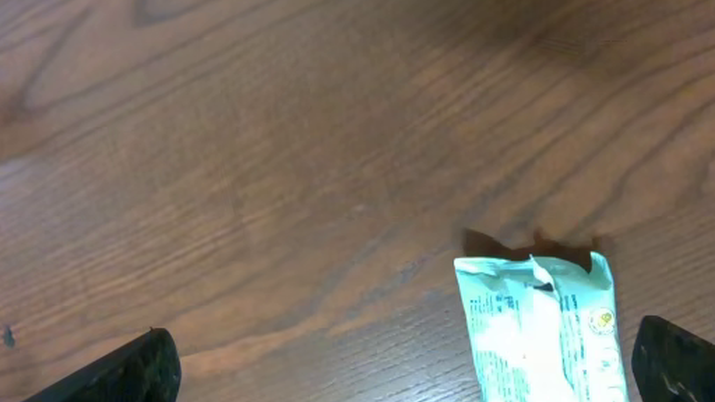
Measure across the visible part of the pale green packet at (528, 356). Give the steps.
Physical span ≈ 6.8 cm
Endpoints: (475, 364), (617, 344)
Span in the image = √((617 - 475)² + (364 - 344)²) = 143 px
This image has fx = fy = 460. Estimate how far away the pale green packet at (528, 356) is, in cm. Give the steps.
Distance = focal length × physical span / span in the image = 460 × 6.8 / 143 = 21.9 cm
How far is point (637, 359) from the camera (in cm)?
9.0
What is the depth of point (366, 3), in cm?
27.5
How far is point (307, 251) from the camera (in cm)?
28.0
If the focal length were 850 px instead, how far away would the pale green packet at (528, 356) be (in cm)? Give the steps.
Distance = focal length × physical span / span in the image = 850 × 6.8 / 143 = 40.4 cm
